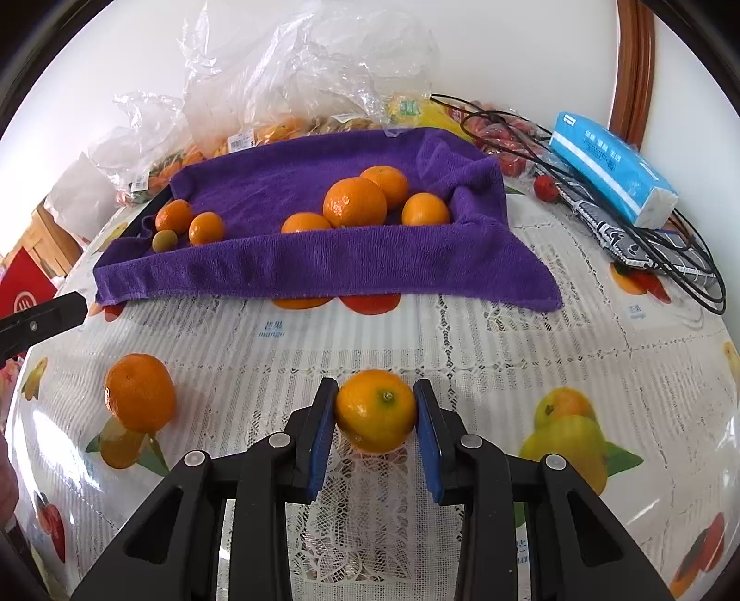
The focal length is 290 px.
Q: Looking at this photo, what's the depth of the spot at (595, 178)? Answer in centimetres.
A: 21 cm
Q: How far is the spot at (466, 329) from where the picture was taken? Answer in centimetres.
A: 15 cm
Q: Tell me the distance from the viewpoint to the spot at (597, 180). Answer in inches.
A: 8 in
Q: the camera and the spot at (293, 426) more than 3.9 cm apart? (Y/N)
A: Y
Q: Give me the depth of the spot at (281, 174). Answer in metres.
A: 0.28 m
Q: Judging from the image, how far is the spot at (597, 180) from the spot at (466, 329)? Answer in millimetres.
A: 247 mm
